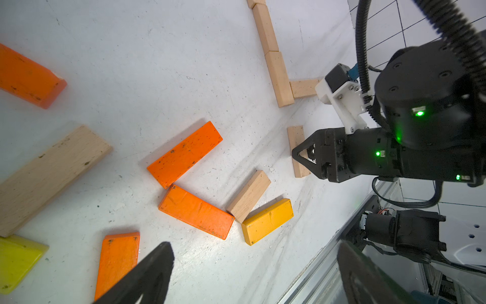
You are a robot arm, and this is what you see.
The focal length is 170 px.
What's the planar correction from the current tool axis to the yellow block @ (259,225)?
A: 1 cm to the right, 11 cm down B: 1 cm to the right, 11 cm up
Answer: A
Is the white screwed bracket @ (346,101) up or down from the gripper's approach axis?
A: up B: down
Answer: A
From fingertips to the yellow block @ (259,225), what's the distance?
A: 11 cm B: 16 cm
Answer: B
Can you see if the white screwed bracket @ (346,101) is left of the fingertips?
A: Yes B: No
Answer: B
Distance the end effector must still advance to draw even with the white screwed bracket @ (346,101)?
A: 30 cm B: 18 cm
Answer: B
